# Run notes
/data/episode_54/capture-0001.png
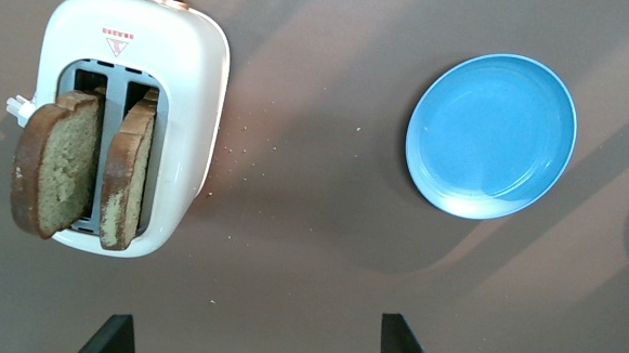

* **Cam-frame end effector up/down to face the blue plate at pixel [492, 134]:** Up
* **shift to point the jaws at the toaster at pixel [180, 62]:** Left 72 millimetres; up 126 millimetres
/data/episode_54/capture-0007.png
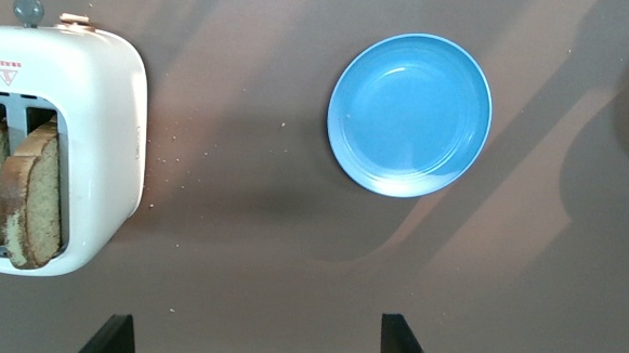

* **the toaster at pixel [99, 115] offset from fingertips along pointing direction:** 203 millimetres
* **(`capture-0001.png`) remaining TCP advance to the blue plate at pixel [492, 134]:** 350 millimetres
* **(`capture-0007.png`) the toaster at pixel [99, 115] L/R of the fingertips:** Left
